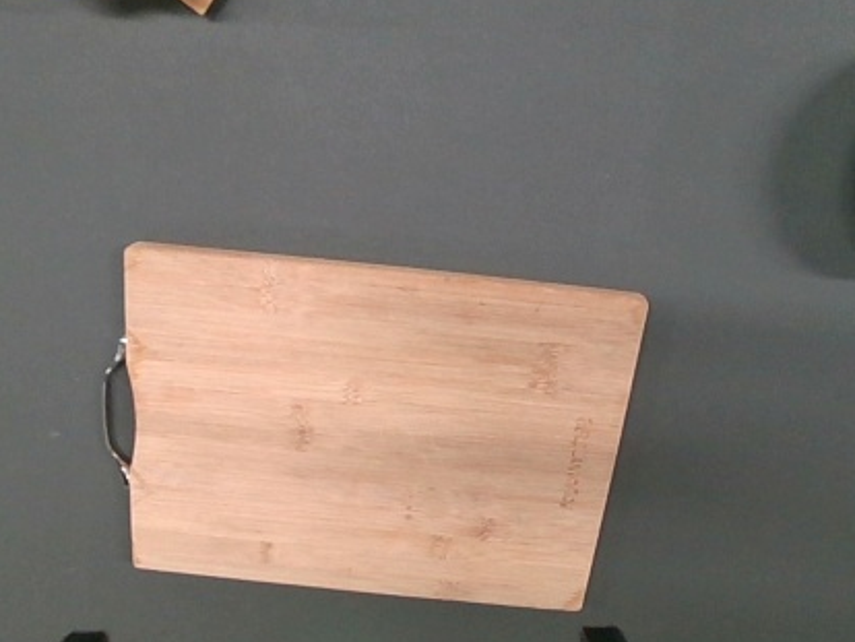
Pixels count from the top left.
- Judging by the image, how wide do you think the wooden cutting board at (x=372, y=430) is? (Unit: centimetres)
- The real width of the wooden cutting board at (x=372, y=430) is roughly 32.3 centimetres.
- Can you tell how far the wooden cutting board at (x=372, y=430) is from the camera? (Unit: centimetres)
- The distance from the camera to the wooden cutting board at (x=372, y=430) is 53.8 centimetres.
